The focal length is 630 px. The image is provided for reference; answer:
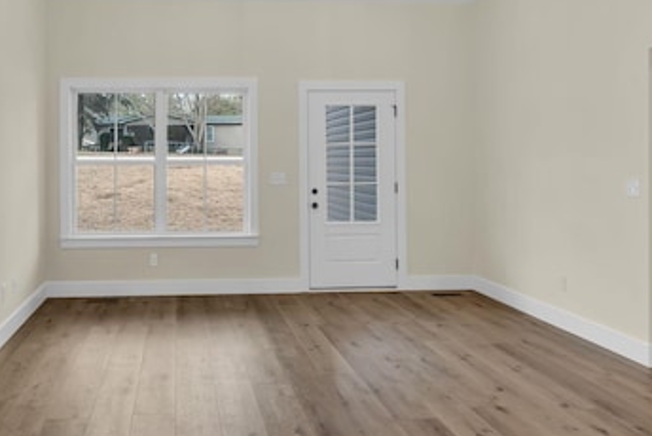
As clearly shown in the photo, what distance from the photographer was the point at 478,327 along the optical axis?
18.3 ft

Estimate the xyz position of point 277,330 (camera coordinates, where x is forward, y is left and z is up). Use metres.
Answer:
(5.22, 0.41, -0.90)

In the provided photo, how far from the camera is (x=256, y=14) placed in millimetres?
6219

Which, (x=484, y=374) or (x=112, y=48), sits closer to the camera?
(x=484, y=374)

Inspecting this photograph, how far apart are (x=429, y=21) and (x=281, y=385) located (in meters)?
4.26

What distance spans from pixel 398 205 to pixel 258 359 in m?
2.75

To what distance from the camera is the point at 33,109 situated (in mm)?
5310

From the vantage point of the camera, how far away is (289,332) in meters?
5.18

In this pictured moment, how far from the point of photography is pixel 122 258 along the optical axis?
6.14 meters

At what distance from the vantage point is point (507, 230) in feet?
21.0

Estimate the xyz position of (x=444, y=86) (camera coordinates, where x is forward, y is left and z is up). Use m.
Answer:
(6.75, -1.20, 1.38)

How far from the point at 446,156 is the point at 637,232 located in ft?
7.65

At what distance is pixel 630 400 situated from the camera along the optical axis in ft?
13.4

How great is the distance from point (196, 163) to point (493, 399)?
3.63m

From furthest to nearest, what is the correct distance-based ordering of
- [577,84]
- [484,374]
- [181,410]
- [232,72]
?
[232,72] → [577,84] → [484,374] → [181,410]

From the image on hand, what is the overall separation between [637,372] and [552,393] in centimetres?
81

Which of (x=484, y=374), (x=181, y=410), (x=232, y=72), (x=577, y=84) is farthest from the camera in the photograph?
(x=232, y=72)

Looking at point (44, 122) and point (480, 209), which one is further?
point (480, 209)

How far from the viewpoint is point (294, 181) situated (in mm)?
6460

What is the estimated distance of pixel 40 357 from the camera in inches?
169

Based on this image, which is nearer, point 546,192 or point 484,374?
point 484,374

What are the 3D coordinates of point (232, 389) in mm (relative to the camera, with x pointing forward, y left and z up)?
(3909, 582, -1030)

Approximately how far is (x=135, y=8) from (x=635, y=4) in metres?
4.24
